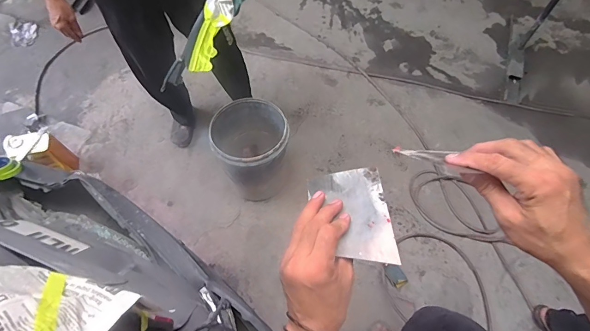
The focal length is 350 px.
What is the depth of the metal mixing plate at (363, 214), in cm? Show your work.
Endpoints: (343, 170), (365, 260)
Physical size ≈ 11.5 cm
Size in pixels = sqrt((365 - 343)^2 + (260 - 170)^2) = 93 px
Depth = focal length * physical size / size in pixels = 350 * 11.5 / 93 = 43.3 cm
